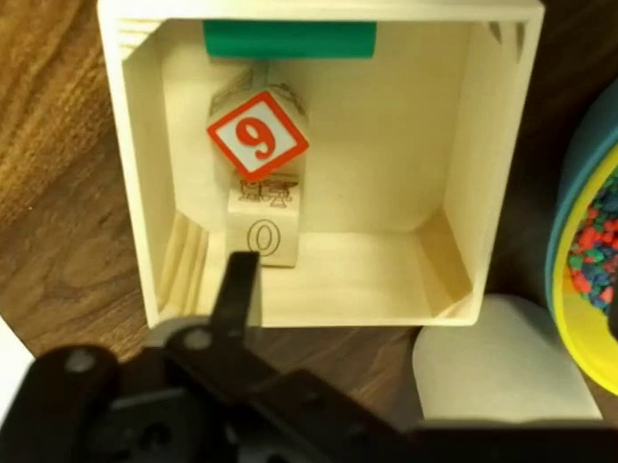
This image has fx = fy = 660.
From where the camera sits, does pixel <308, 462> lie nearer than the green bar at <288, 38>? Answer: yep
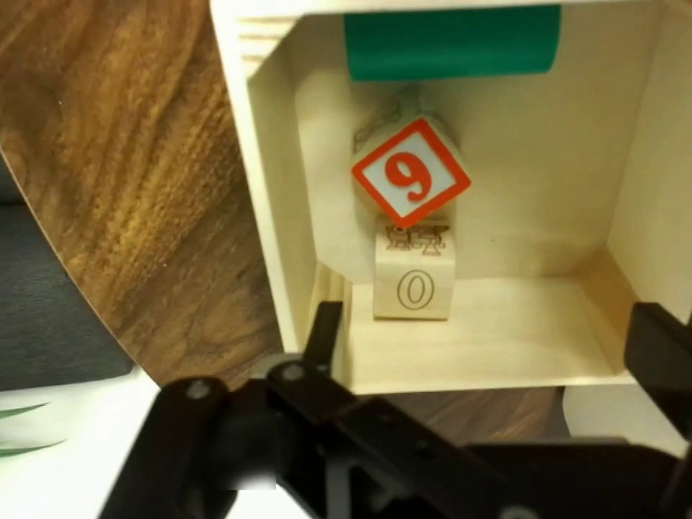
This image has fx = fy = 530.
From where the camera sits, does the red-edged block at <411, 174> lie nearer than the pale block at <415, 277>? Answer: yep
